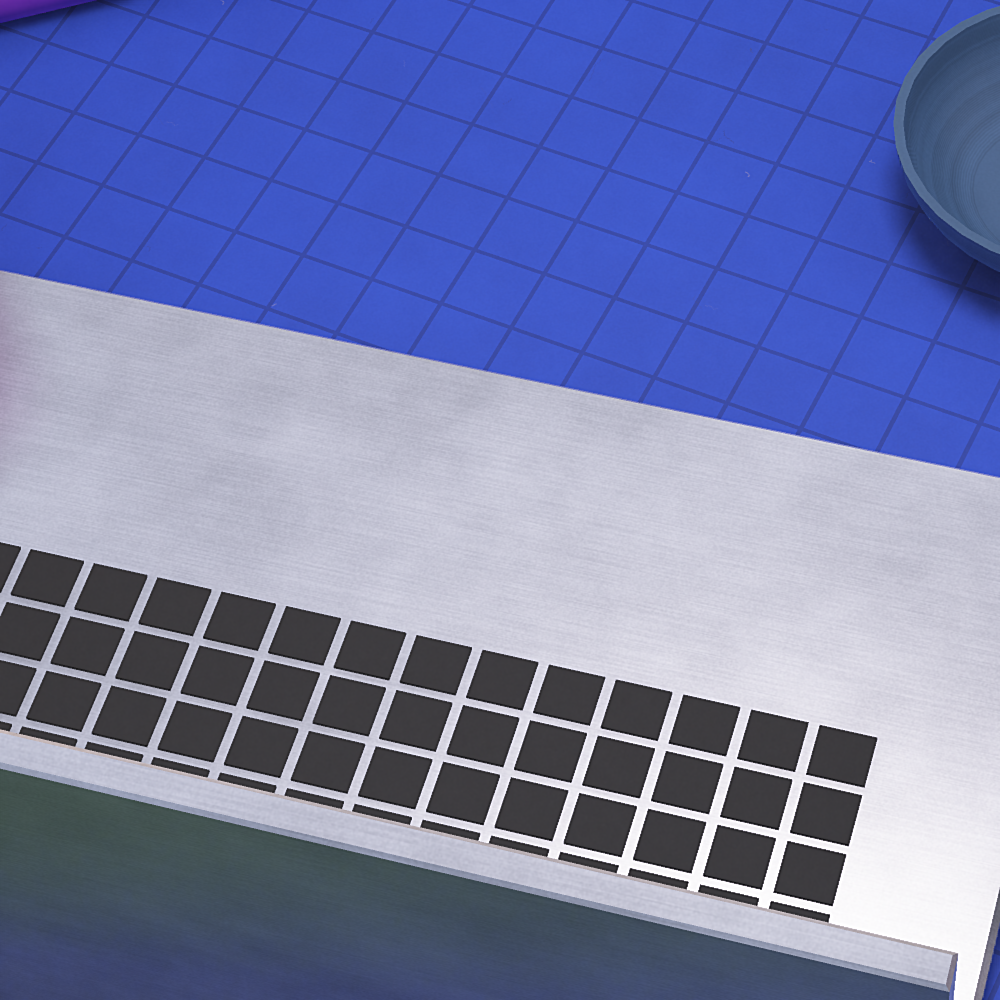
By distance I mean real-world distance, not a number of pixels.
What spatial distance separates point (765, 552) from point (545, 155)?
0.574 ft

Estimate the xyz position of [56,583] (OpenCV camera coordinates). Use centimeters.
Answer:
(-12.4, 2.3, 99.1)

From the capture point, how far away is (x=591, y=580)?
988 mm

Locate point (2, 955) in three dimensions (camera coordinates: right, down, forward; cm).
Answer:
(-12.0, 11.0, 85.4)

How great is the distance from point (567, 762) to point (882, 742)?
3.35 inches

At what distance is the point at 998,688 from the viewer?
962mm

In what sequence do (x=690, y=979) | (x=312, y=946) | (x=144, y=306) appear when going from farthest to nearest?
(x=144, y=306)
(x=312, y=946)
(x=690, y=979)

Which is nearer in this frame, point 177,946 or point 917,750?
point 177,946

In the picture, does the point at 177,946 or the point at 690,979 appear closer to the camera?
the point at 690,979

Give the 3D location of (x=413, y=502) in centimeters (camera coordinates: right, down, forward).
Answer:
(-2.5, 0.1, 100.6)

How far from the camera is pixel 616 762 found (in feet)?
3.116

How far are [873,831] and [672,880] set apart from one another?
56mm

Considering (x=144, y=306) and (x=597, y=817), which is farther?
(x=144, y=306)

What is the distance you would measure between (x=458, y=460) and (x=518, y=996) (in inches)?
11.04

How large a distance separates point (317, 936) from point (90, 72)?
444 mm

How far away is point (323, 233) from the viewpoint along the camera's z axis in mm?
1085

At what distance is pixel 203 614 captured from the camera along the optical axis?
98.4 cm

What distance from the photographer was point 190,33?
1.138 m

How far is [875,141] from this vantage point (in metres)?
1.102

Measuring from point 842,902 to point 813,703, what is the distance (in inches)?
2.47

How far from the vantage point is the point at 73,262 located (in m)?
1.080

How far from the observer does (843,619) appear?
0.978 meters

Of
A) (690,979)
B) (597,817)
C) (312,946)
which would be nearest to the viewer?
(690,979)
